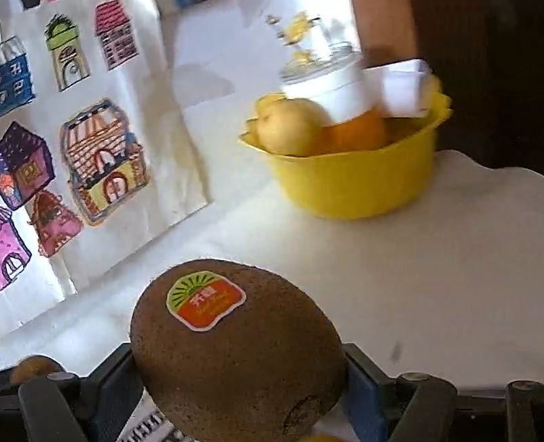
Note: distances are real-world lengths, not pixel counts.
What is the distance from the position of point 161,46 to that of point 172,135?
92 millimetres

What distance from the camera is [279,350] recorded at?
11.0 centimetres

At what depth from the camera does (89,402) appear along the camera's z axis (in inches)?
3.65

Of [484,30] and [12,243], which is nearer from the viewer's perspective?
[12,243]

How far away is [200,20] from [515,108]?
509mm

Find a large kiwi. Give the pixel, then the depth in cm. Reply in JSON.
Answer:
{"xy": [238, 354], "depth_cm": 10.8}

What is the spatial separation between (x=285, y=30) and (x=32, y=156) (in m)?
0.294

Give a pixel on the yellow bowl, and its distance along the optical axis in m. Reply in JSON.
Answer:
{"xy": [359, 175], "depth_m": 0.450}

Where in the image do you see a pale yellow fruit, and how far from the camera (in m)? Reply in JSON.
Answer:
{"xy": [288, 123], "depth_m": 0.434}

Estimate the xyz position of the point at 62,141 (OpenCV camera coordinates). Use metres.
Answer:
(-0.186, -0.072, 0.425)

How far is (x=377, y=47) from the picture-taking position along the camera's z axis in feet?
1.829

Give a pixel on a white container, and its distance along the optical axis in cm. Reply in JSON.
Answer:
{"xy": [335, 83], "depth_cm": 45.1}

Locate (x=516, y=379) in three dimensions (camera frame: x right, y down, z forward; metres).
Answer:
(0.173, 0.109, 0.315)

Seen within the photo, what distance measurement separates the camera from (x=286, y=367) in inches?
4.29

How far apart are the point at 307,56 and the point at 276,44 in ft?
0.292

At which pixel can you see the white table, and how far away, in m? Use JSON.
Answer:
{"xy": [538, 254], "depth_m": 0.409}

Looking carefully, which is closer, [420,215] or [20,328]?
[20,328]

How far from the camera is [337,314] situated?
1.357 ft

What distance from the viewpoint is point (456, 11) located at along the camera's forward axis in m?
0.579

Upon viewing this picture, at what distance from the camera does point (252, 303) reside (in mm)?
116

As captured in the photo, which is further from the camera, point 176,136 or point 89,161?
point 176,136

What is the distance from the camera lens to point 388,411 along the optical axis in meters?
0.095
